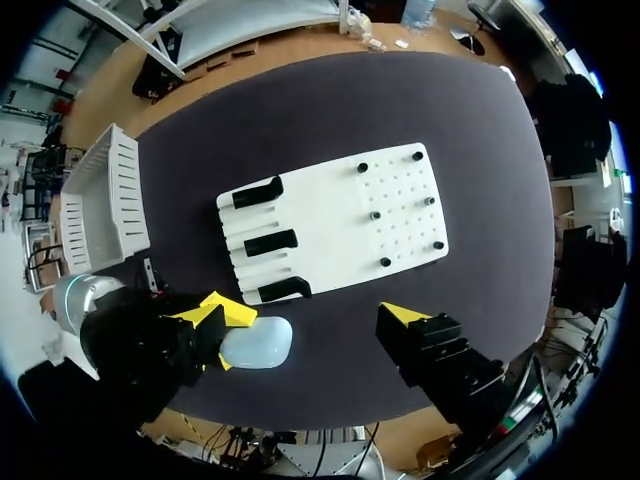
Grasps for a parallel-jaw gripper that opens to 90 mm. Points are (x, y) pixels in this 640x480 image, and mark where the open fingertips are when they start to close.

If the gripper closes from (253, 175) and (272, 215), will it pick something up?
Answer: Yes

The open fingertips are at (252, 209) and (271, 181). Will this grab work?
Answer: No

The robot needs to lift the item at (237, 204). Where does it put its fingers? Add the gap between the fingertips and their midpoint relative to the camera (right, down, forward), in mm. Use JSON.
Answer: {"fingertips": [[257, 179], [265, 211]], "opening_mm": 43, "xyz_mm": [-58, -48, 259]}

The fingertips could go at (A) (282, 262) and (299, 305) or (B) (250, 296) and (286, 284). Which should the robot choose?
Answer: A

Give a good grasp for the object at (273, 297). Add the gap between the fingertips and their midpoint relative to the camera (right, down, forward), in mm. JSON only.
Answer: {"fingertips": [[282, 270], [291, 301]], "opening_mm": 42, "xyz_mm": [-26, 68, 265]}

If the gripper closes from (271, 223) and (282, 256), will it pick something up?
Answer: Yes

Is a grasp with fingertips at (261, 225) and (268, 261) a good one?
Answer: Yes

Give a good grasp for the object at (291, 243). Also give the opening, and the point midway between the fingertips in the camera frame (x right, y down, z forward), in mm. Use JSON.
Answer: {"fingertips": [[270, 224], [278, 257]], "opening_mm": 43, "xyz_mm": [-42, 10, 262]}

